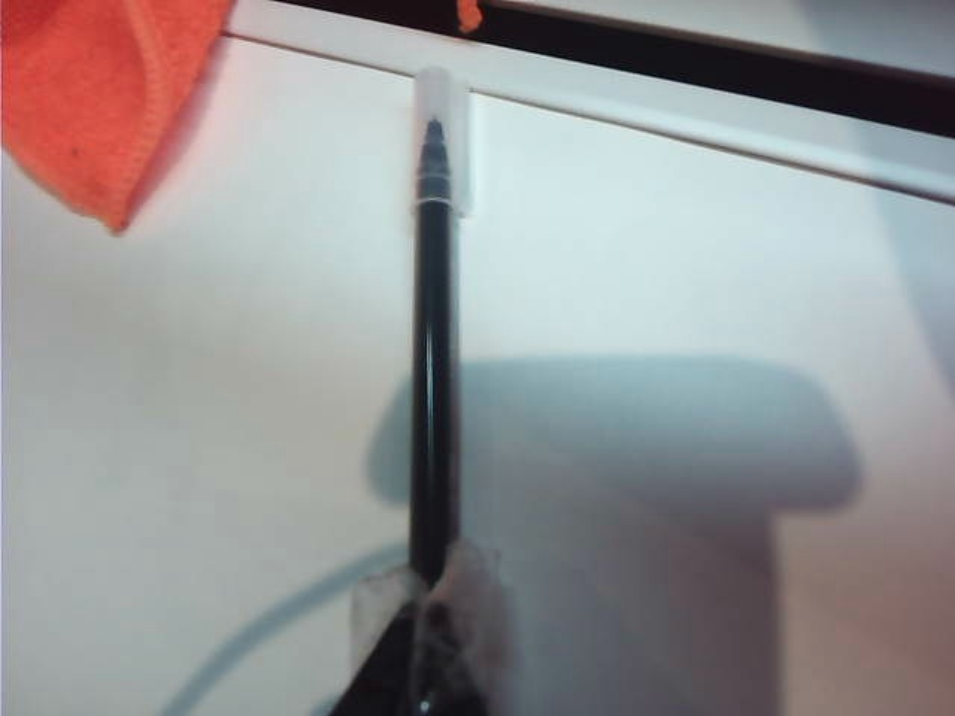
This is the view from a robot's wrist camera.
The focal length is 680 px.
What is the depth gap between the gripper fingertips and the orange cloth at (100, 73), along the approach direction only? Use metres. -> approx. 0.132 m
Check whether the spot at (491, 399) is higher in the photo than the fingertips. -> yes
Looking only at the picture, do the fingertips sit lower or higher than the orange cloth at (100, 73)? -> lower
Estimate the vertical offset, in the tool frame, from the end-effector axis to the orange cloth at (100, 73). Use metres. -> up: 0.051 m
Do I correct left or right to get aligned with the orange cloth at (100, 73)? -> left
